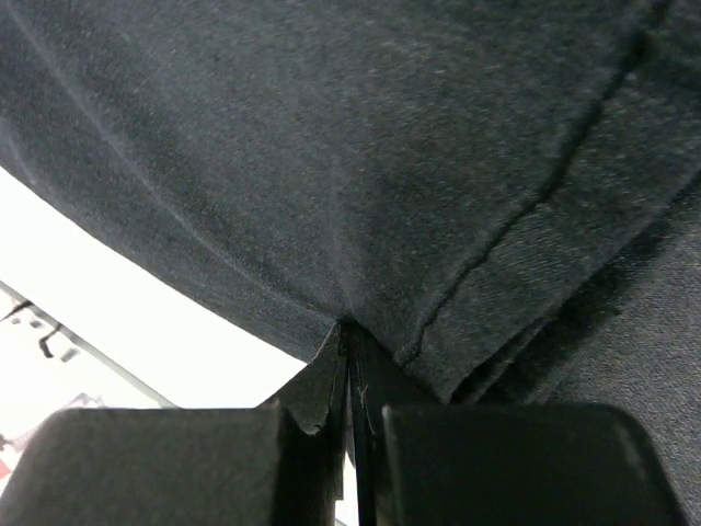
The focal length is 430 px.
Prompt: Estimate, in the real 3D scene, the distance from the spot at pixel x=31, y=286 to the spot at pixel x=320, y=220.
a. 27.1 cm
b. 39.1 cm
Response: b.

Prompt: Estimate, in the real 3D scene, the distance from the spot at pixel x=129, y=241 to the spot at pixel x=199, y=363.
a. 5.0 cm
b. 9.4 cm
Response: b.

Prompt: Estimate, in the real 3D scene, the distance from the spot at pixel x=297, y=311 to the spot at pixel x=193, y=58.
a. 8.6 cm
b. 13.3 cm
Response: a.

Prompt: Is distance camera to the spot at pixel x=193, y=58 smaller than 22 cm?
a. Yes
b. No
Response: a.

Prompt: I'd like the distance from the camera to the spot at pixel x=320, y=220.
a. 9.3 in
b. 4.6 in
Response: b.

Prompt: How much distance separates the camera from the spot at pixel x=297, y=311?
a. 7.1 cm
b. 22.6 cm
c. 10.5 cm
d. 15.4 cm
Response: d.

